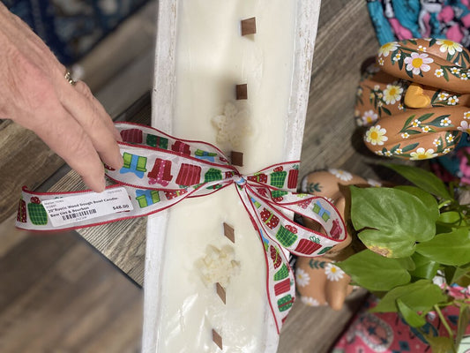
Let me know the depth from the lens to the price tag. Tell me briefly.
Approximately 18.3 inches.

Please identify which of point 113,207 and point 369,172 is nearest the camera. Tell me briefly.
Point 113,207.

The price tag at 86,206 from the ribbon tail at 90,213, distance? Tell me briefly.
Estimated: 0.2 inches.

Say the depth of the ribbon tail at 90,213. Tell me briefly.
Close to 18.3 inches.

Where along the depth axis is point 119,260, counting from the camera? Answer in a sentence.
I'd say 21.1 inches.

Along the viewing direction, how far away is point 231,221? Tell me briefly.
20.0 inches.

